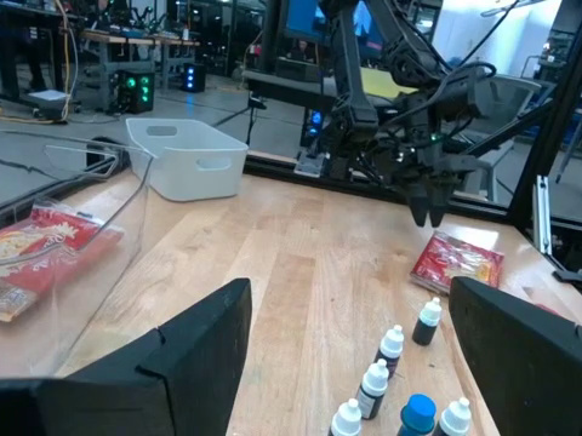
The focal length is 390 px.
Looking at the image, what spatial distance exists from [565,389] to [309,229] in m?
0.522

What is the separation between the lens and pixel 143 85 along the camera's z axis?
16.704 feet

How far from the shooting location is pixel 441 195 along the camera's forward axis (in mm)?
574

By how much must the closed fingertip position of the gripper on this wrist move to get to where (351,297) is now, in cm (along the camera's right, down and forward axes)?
(5.1, 6.8, 32.4)

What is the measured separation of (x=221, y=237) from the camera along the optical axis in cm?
51.8

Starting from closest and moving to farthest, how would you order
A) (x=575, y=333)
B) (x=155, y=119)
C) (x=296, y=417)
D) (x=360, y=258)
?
(x=575, y=333), (x=296, y=417), (x=360, y=258), (x=155, y=119)

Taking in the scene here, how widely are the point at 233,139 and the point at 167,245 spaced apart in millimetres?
251

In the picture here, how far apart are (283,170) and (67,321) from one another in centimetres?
50.4

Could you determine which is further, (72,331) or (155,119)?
(155,119)

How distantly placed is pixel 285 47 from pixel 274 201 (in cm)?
72.2

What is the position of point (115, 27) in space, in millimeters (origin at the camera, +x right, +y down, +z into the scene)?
(-2115, -2314, 4874)

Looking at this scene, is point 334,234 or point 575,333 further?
point 334,234

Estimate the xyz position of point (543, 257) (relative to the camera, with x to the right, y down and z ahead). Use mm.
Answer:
(417, 65, 620)

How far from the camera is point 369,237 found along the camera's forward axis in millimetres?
587

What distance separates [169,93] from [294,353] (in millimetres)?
5980

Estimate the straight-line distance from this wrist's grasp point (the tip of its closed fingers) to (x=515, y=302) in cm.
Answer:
4.2

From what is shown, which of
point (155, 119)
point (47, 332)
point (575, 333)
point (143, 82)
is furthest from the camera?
point (143, 82)

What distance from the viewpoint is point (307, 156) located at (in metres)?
0.866

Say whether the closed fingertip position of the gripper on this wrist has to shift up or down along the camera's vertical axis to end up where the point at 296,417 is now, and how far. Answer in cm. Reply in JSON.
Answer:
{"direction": "down", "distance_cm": 12.5}

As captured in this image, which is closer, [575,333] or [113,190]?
[575,333]

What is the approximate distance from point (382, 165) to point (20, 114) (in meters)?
4.590

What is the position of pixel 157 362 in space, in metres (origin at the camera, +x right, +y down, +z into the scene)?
(-0.021, 0.023, 0.063)

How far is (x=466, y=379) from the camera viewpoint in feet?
1.111

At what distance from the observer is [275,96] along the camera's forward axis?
1217mm

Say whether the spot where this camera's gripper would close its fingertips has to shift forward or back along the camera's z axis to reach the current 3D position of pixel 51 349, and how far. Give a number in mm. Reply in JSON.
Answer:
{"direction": "forward", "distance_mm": 202}

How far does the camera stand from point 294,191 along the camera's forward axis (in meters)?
0.720

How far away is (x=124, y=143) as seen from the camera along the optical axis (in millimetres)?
699
